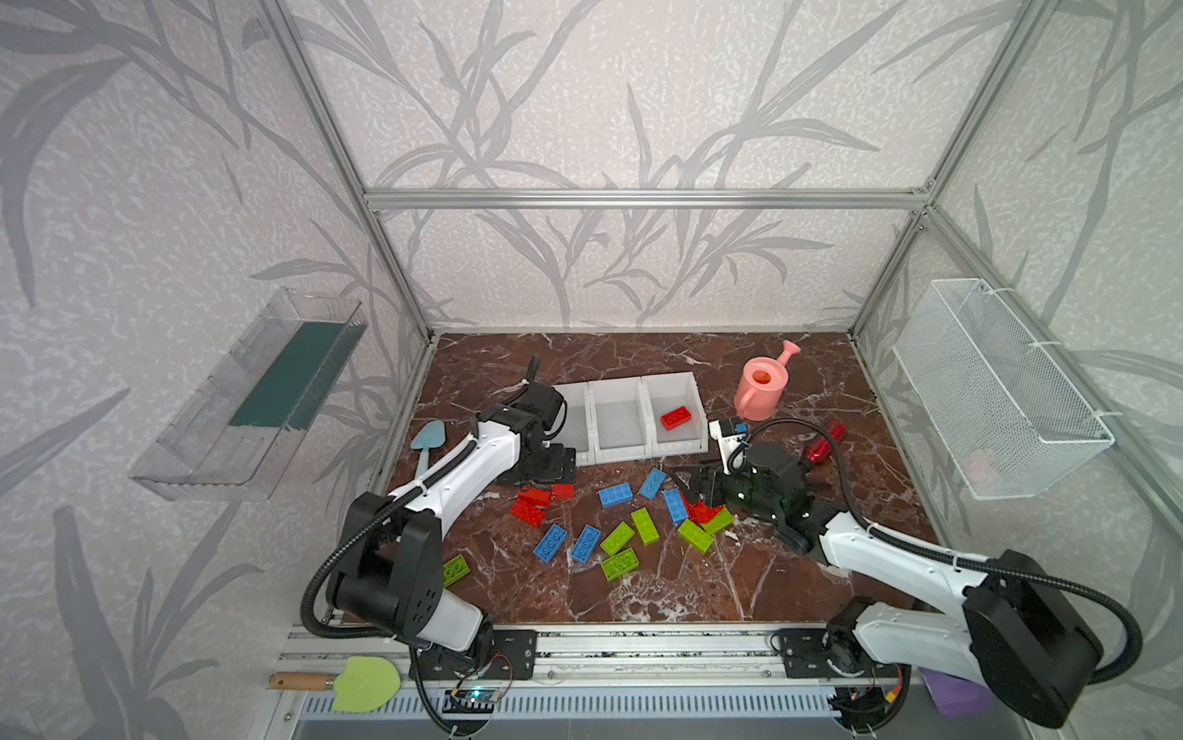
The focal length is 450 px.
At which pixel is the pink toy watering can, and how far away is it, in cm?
(759, 391), 97.2 cm
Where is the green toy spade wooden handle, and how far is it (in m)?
(363, 685), 0.723 m
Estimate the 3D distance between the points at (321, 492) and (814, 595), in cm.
93.5
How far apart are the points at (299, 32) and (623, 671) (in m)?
1.170
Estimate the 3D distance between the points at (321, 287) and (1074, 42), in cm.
130.5
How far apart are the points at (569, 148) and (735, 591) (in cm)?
90.0
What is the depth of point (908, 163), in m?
0.924
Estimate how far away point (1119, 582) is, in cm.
62.4
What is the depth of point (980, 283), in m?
0.810
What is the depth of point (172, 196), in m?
0.576
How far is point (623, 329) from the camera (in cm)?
125.0
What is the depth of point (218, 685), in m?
0.644
